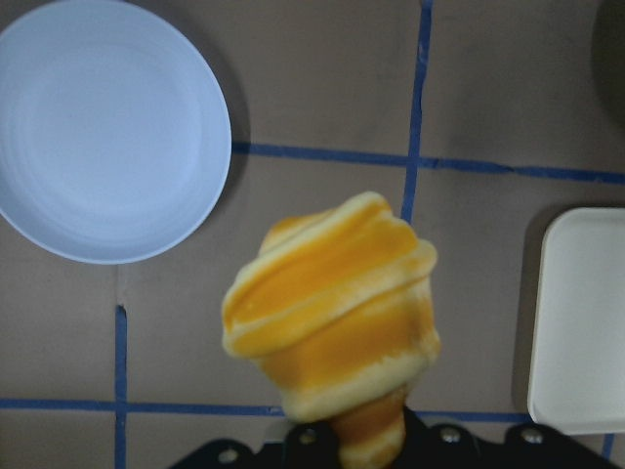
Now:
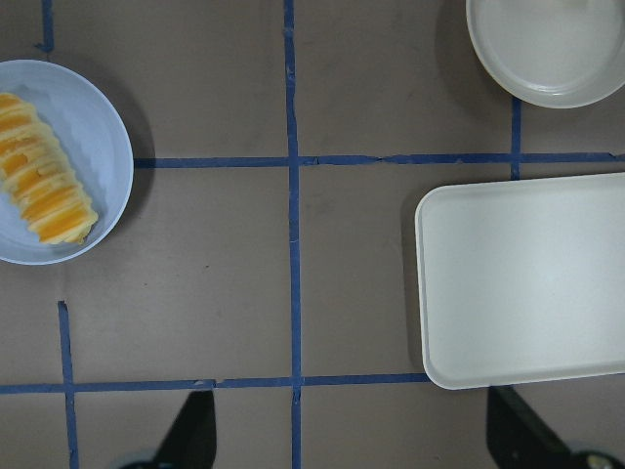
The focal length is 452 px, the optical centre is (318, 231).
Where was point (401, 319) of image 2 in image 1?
[510, 352]
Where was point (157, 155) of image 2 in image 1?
[253, 139]
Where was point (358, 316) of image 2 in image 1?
[463, 346]
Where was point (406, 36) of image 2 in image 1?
[562, 26]
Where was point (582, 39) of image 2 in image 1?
out of view
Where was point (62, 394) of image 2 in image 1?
[113, 413]
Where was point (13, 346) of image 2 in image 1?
[56, 354]
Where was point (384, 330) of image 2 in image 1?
[489, 364]
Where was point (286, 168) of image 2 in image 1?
[403, 169]
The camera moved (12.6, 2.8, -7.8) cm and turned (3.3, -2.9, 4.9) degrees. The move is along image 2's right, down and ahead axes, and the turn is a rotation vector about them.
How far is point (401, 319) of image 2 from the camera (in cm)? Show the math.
Match in image 1: (510, 352)
Lens distortion: small
With the camera's turn undone = (510, 352) rotated by (-3.3, 2.9, -4.9) degrees = (552, 365)
Disparity in x = 552 - 401 = 151 px
Pixels from centre = 552 - 318 = 234 px
Depth = (focal length * move right - pixels from centre * move ahead) / disparity = (452 * 12.6 - 234 * (-7.8)) / 151 = (5695.2 - (-1825.2)) / 151 = 7520.4 / 151 = 49.8 cm
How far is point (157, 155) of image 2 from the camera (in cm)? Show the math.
Match in image 1: (253, 139)
Lens distortion: small
With the camera's turn undone = (253, 139) rotated by (-3.3, 2.9, -4.9) degrees = (270, 171)
Disparity in x = 270 - 157 = 113 px
Pixels from centre = 270 - 318 = -48 px
Depth = (focal length * move right - pixels from centre * move ahead) / disparity = (452 * 12.6 - (-48) * (-7.8)) / 113 = (5695.2 - 374.4) / 113 = 5320.8 / 113 = 47.1 cm
